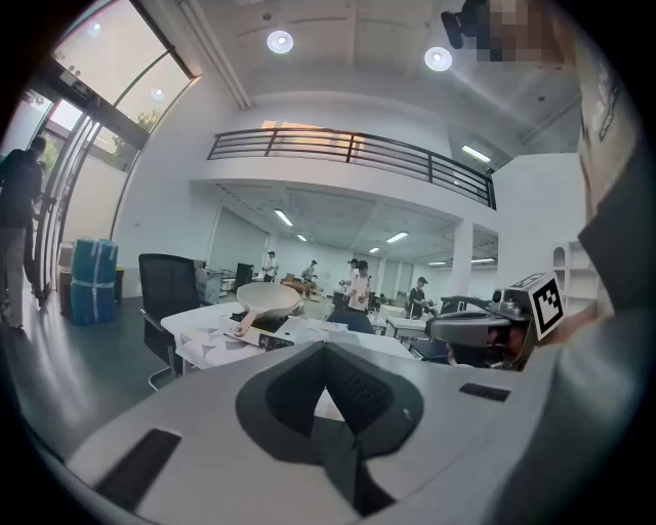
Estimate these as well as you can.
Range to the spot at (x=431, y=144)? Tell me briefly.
About 247 centimetres from the camera.
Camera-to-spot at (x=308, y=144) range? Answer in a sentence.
Its depth is about 257 centimetres.
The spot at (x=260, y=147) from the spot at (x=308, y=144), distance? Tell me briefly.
Straight line: 101 centimetres.
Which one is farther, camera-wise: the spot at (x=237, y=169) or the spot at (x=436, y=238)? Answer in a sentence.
That would be the spot at (x=436, y=238).
